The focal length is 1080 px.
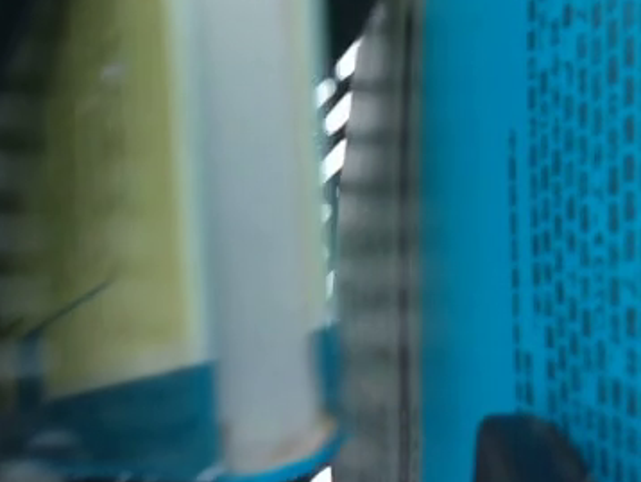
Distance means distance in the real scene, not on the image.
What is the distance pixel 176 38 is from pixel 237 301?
3.7 cm

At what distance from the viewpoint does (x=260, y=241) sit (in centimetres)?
14.4

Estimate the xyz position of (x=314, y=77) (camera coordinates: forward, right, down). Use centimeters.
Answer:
(15.1, -0.1, -2.3)

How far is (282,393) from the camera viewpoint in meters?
0.14

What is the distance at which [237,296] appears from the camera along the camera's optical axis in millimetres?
142

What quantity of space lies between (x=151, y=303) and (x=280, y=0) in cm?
4.7

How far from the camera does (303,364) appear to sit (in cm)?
14.5

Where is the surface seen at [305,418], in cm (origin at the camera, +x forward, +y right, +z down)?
(14.4, -0.2, 2.3)

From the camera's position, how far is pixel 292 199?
5.76 inches

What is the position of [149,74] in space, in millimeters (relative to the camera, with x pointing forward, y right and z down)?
(155, -25, -24)

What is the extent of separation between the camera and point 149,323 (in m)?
0.16

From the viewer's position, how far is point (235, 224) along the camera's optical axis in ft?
0.47

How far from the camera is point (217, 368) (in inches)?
5.54

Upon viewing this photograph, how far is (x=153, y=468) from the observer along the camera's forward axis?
16.6 cm

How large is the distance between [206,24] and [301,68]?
1.5cm
